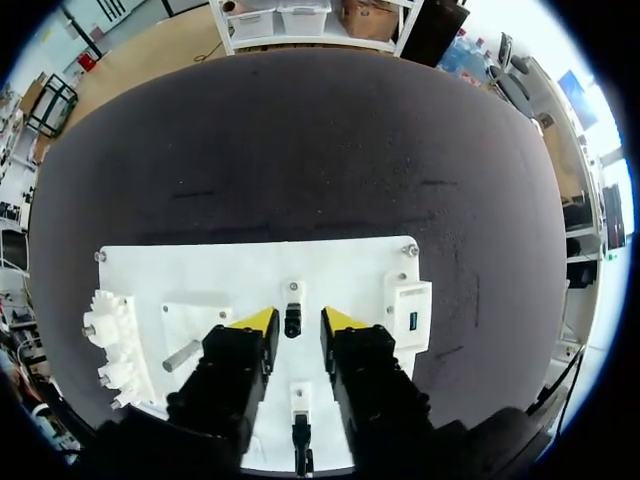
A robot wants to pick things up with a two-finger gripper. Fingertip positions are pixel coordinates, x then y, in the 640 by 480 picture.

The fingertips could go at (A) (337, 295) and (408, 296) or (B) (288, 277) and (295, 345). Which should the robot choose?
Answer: B

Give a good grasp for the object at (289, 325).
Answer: [[270, 305], [317, 302]]

